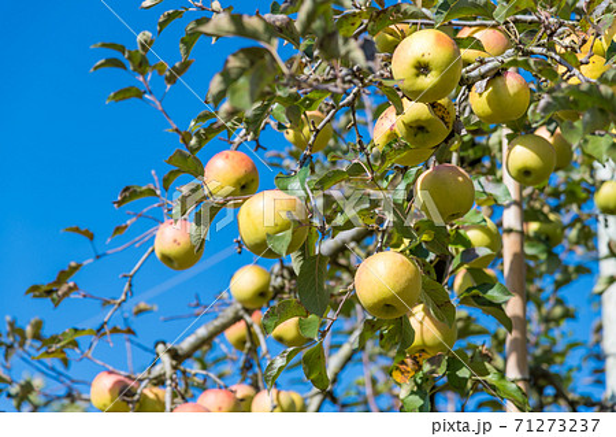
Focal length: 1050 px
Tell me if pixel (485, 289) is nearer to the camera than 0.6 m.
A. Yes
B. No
B
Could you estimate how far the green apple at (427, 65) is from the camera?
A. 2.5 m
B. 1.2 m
B
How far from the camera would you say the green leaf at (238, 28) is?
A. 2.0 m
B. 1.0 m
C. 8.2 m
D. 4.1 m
B
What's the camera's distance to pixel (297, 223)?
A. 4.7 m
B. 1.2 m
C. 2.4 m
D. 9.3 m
B
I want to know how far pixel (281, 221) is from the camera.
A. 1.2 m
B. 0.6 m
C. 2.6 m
A
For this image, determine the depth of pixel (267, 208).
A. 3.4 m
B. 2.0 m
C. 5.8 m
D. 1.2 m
D
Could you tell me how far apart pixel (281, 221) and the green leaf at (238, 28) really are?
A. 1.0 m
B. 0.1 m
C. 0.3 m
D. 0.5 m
C
